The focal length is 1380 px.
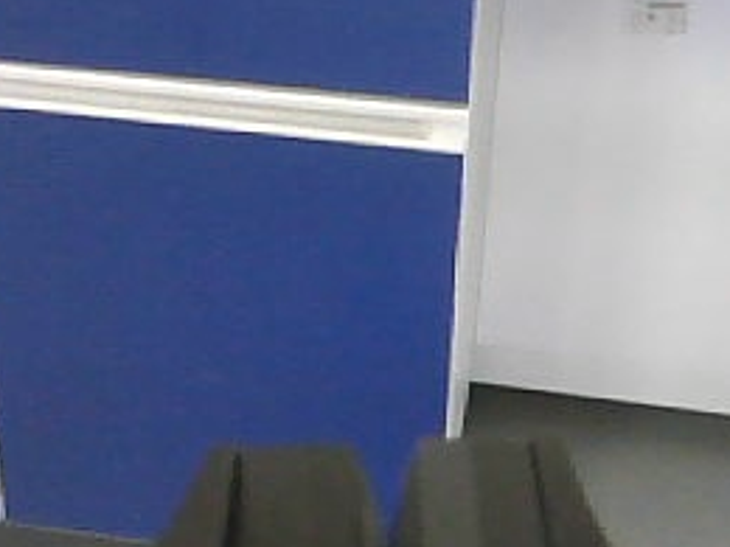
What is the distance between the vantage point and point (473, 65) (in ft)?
3.072

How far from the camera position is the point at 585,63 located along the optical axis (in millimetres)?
1270

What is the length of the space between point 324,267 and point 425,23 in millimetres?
214

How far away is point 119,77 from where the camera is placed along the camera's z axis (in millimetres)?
991

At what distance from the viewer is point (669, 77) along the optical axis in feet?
4.141

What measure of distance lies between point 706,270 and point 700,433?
0.175 meters

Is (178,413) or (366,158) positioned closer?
(366,158)

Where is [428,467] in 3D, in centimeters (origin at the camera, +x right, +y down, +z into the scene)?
(0.5, 1.5, 10.8)

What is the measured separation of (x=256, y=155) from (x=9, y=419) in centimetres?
35.8

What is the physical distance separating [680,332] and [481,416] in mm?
221

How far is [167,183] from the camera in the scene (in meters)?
1.030

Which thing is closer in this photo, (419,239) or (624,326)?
(419,239)

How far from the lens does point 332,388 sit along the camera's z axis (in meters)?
1.104

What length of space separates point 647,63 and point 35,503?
67.5 centimetres

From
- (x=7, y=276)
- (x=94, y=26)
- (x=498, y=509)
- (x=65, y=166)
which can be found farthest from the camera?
(x=7, y=276)

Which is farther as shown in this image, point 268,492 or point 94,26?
point 94,26

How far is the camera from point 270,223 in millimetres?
1029

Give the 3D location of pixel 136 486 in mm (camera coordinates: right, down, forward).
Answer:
(-195, 182, 1203)

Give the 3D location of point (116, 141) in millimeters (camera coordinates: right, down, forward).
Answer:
(-182, -97, 1018)

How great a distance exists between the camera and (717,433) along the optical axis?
1425 mm

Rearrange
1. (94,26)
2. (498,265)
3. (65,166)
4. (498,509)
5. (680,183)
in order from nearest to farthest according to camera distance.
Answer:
1. (498,509)
2. (94,26)
3. (65,166)
4. (680,183)
5. (498,265)

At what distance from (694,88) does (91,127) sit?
565 millimetres

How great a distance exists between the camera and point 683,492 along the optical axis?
53.36 inches
